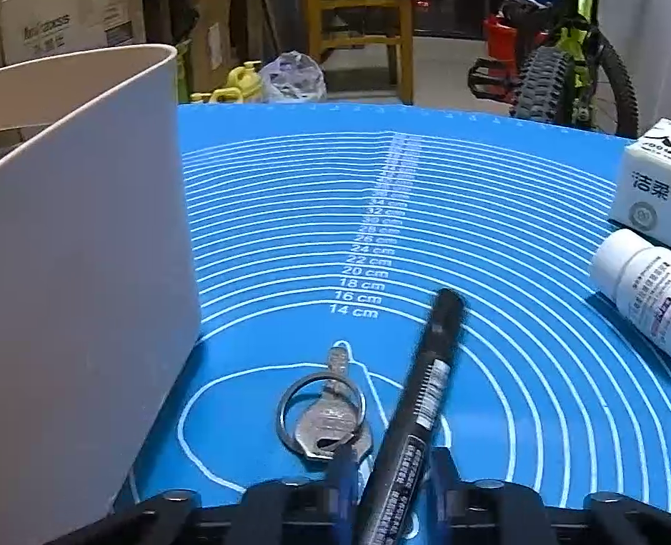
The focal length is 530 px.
Which sits closer to the camera, the bin located at <4, 296> or the white pill bottle located at <658, 296>, in this frame?
=> the bin
Judging from the image, how far is the bin located at <4, 296> from the white pill bottle located at <658, 296>?
=> 218 millimeters
Distance of pixel <639, 302> from the lens?
=> 195 millimeters
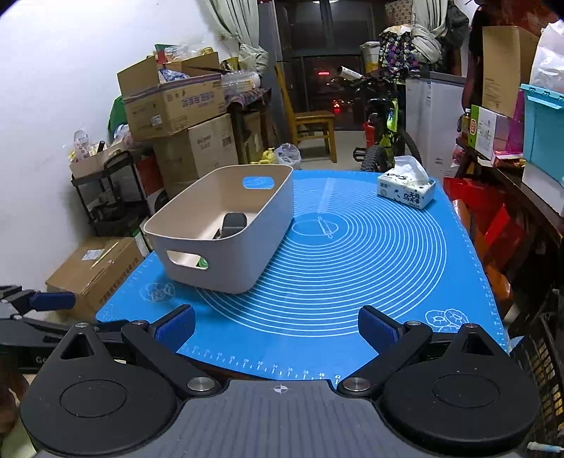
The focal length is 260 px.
Which sits closer to the camera, the blue mat located at <353, 268> or the tissue pack located at <405, 190>, in this frame?
=> the blue mat
Judging from the image, how far is the beige storage bin located at <268, 226> from the blue mat located at <353, 268>?
=> 159 millimeters
Distance of the beige storage bin located at <268, 226> from the lens?
=> 424 millimeters
